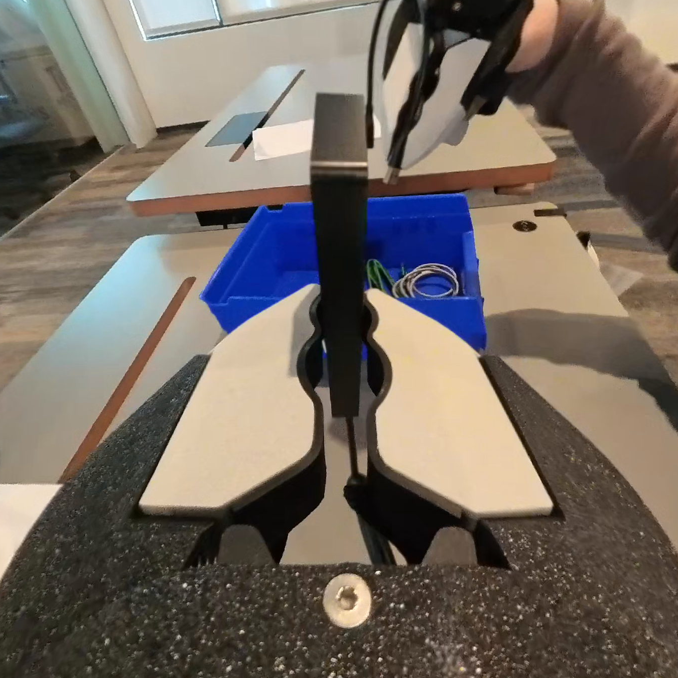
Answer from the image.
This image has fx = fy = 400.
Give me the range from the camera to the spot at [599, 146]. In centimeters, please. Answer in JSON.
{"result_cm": 32.2}
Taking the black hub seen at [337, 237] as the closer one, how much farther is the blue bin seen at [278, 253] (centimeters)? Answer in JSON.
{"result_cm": 51.5}
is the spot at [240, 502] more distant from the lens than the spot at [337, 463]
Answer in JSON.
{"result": false}
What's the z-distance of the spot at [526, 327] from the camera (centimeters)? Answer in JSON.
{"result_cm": 46.4}
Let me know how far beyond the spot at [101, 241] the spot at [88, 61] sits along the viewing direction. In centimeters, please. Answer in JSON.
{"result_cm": 99.0}
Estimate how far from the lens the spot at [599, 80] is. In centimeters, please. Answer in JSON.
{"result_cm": 29.4}
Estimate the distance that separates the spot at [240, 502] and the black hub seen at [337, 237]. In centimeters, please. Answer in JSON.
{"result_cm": 5.5}
